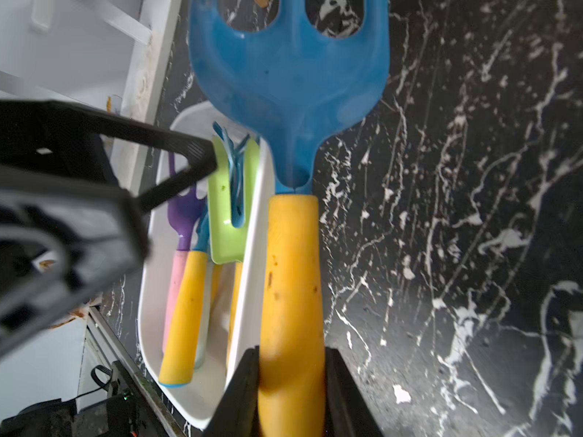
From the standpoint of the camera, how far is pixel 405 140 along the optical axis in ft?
0.579

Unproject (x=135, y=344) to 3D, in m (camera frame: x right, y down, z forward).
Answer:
(-0.269, 0.204, 0.421)

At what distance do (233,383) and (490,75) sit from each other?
0.667 feet

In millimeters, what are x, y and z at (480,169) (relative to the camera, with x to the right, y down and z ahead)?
(114, -27, 147)

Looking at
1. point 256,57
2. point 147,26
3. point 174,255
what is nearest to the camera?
point 256,57

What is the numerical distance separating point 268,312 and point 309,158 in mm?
62

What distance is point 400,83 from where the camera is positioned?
0.183 m

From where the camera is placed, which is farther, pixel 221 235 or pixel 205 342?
pixel 205 342

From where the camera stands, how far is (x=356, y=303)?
0.186m

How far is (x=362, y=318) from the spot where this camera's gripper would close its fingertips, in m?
0.103

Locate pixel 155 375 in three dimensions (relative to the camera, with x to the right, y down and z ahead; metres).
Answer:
(-0.128, 0.138, 0.229)

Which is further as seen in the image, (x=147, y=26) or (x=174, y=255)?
(x=147, y=26)

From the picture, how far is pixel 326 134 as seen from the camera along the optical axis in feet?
0.360

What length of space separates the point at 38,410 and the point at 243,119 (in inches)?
17.93

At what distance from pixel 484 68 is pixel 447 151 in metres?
0.050

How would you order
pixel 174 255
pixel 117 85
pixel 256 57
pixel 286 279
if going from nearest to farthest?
1. pixel 286 279
2. pixel 256 57
3. pixel 174 255
4. pixel 117 85

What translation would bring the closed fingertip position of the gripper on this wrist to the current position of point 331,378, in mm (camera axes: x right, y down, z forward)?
(11, -5, -19)

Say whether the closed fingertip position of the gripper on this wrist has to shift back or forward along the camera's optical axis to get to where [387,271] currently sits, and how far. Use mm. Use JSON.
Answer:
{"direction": "forward", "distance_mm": 80}

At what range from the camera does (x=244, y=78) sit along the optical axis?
0.354 feet

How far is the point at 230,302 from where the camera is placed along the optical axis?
0.271 m

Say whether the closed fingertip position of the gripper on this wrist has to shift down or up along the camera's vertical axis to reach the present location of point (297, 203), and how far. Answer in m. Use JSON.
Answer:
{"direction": "up", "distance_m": 0.058}

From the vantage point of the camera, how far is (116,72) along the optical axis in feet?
1.876

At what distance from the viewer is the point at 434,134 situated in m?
0.165

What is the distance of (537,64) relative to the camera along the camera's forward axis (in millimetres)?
136

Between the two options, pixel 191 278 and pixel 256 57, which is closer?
pixel 256 57

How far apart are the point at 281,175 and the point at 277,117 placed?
2.4 cm

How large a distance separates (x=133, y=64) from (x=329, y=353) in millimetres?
658
